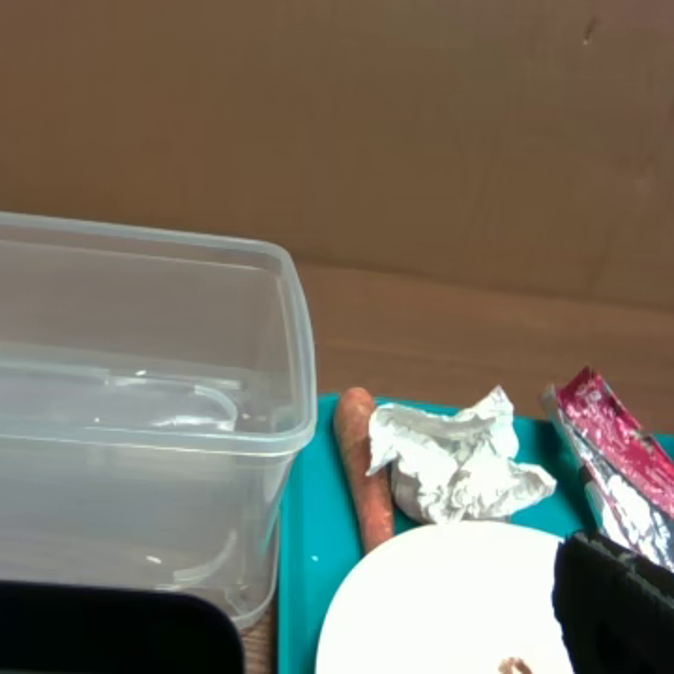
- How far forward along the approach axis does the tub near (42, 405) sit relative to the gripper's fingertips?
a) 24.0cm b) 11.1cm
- a)
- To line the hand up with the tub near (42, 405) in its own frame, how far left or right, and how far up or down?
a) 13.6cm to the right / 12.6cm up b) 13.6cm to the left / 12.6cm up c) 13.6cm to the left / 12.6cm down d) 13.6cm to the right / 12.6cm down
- c)
